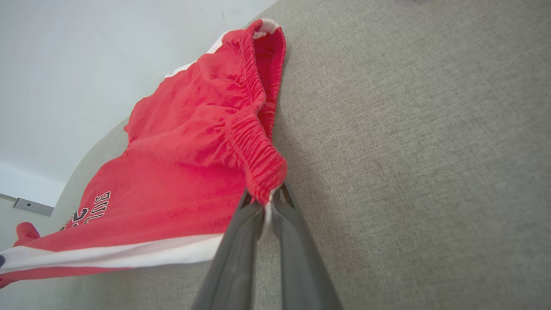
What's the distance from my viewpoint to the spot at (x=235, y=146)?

14.6 cm.

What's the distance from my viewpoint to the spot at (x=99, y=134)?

72.1 cm.

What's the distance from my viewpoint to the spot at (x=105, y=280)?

21.5 cm.

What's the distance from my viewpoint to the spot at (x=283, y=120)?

17.1 cm.

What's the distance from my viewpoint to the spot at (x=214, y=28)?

49.2 cm.

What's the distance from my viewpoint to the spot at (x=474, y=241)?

8.9 cm.

